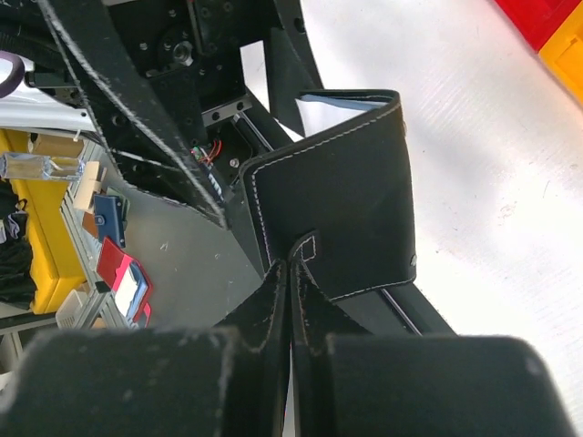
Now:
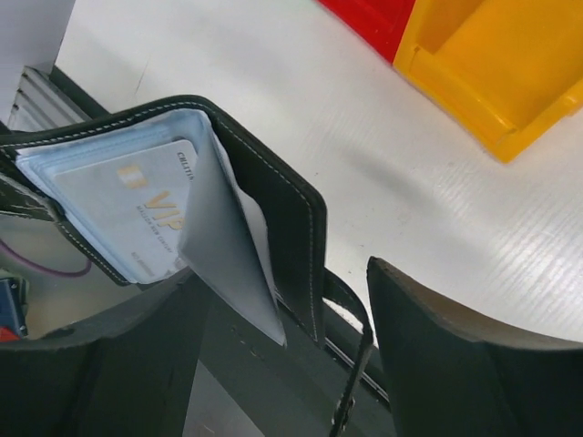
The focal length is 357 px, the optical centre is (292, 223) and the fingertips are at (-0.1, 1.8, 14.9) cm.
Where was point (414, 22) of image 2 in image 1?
[578, 14]
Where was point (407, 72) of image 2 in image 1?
[552, 62]
